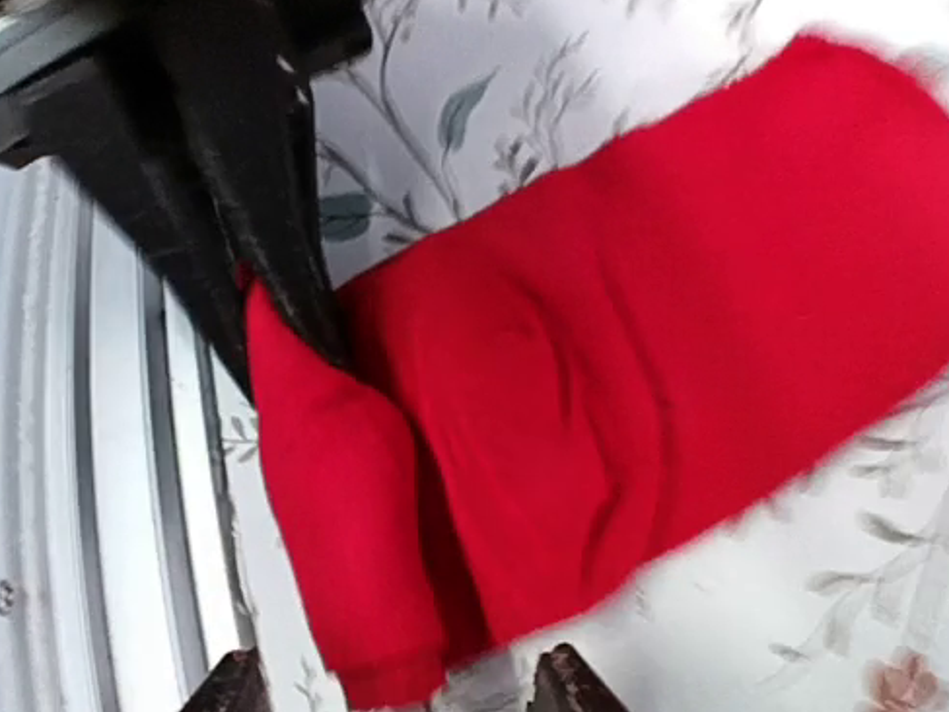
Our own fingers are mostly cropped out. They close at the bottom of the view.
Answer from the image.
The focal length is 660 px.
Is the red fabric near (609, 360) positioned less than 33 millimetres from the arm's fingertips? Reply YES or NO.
NO
